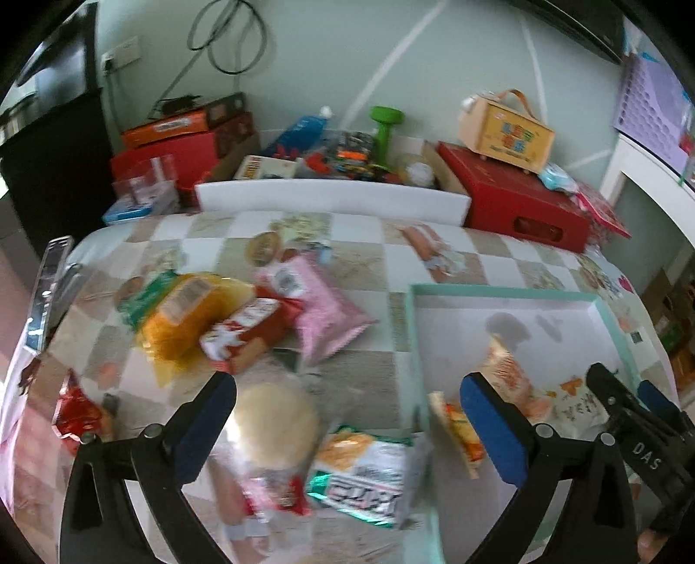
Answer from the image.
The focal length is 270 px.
Estimate the distance that separates the yellow bag at pixel (187, 321) and the green dumbbell at pixel (382, 130).
a) 53 cm
b) 95 cm
Answer:
a
Camera-to-point at (445, 465) range?
a) 4 cm
b) 15 cm
c) 10 cm
d) 6 cm
Answer:
b
The yellow bag at pixel (187, 321) closer than 31 cm to the lens?
a) Yes
b) No
Answer:
a
How far is the white board at pixel (330, 200) beyond the green-white packet at pixel (365, 473) as seen from the camera?
a) 23 cm
b) 50 cm
c) 15 cm
d) 34 cm
Answer:
a
Tell me how far into the scene the round cream bun packet at pixel (274, 425) sits, measured from the camera.
a) 30 cm
b) 3 cm
c) 14 cm
d) 6 cm
Answer:
c
